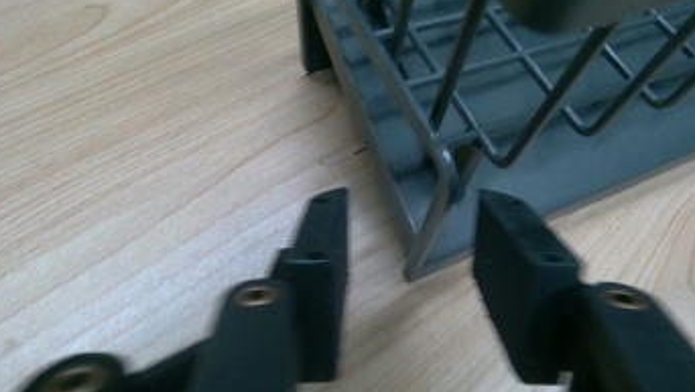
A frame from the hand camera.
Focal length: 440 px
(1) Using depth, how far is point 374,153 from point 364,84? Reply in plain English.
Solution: The distance from point 374,153 to point 364,84 is 0.022m.
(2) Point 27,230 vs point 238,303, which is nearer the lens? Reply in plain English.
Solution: The nearer to the camera, of point 27,230 and point 238,303, is point 238,303.
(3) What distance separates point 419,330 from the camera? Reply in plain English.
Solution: The z-distance from the camera to point 419,330 is 0.132m.
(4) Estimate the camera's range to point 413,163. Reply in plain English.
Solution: Point 413,163 appears at a camera distance of 0.130m.
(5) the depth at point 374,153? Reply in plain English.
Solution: In this image, the depth of point 374,153 is roughly 0.134m.
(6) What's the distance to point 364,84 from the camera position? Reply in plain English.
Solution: The depth at point 364,84 is 0.137m.
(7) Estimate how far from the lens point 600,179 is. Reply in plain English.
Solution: Seen from the camera, point 600,179 lies at a depth of 0.145m.
